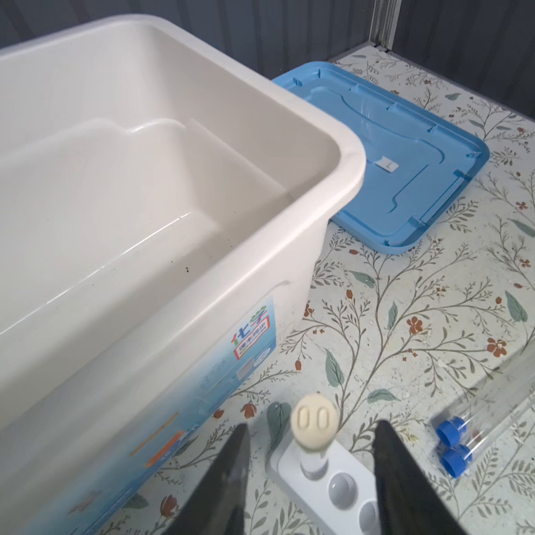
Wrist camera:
Measuring horizontal pixel position from the image's left edge, is the blue cap seen at (451, 428) farther from that edge than the white cap seen at (315, 413)?
=> yes
If a portrait-mode effect kept the foreground crisp and blurred the background, which of the blue cap seen at (451, 428) or the white cap seen at (315, 413) would end up sharper?
=> the white cap
Suppose both were swapped for identical balls at the same spots. Which ball would appear tinier, the white cap seen at (315, 413) or the blue cap seen at (451, 428)?
=> the blue cap
If one sentence says the blue cap seen at (451, 428) is not left of centre and another says the blue cap seen at (451, 428) is not right of centre, which sentence is wrong, the second or the first?
=> the second
Which side border of the image, right or left, has less space between it and the blue-capped test tube?
=> right
After mirroring the image left-to-right, is the blue-capped test tube on the left or right side?
=> left
